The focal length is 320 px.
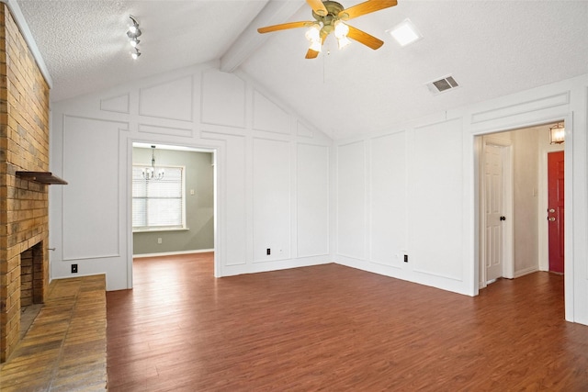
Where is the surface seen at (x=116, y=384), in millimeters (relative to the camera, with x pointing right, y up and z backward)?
(-1256, -1331, -2240)

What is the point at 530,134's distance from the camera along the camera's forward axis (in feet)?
18.6

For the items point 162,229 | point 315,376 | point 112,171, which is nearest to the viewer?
point 315,376

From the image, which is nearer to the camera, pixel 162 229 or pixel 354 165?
pixel 354 165

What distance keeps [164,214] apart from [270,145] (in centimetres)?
356

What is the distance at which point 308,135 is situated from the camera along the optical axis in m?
6.38

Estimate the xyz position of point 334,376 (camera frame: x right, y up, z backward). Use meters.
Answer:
(0.30, -1.33, -2.34)

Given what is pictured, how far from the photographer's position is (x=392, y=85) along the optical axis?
449cm

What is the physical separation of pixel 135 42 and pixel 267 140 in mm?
3102

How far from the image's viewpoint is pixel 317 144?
6.49m

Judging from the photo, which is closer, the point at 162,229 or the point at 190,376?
the point at 190,376

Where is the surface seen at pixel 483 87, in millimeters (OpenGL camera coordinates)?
(2343, 1339, -3914)

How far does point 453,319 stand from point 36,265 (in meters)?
4.42

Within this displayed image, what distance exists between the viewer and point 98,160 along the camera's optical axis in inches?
177

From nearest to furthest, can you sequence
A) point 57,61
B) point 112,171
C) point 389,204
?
point 57,61 < point 112,171 < point 389,204

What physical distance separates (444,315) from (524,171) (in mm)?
3524

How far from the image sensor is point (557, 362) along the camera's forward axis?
8.32ft

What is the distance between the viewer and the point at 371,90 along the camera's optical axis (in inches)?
187

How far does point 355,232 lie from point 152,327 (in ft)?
13.0

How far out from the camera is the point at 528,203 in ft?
18.5

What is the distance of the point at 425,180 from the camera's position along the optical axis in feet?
16.1

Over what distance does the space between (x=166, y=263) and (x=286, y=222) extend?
109 inches

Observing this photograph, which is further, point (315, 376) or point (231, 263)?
point (231, 263)
